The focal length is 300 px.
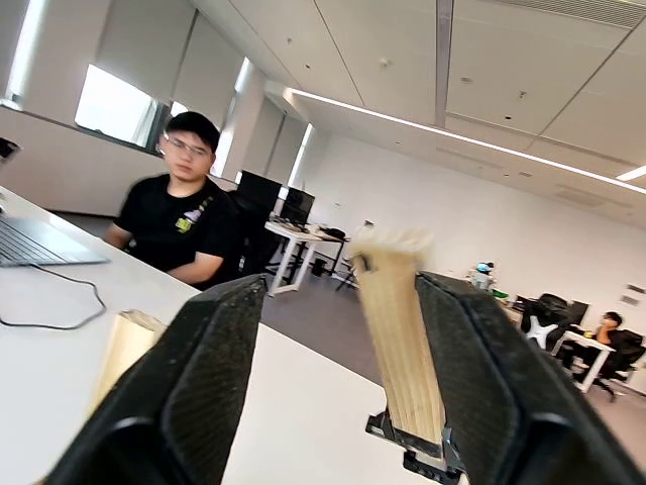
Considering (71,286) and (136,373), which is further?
(71,286)

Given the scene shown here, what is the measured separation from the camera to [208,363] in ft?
0.203

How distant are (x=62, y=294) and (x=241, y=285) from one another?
2.537 ft

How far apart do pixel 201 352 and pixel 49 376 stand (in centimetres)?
55.1

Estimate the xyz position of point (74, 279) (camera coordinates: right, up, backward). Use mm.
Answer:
(-597, -39, -706)

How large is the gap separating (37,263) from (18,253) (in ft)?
0.186

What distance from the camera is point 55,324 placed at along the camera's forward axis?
1.771ft

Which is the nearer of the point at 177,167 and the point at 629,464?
the point at 629,464

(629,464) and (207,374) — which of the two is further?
(207,374)

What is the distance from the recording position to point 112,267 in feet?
2.776

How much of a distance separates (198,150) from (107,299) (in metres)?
0.671

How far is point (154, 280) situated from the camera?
34.20 inches

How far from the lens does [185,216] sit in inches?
47.84

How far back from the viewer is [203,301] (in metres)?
0.072

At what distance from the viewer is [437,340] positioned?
7.8 cm

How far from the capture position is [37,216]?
0.972 meters

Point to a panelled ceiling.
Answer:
(384,52)

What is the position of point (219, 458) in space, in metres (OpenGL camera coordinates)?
(-0.025, -0.043, -0.067)
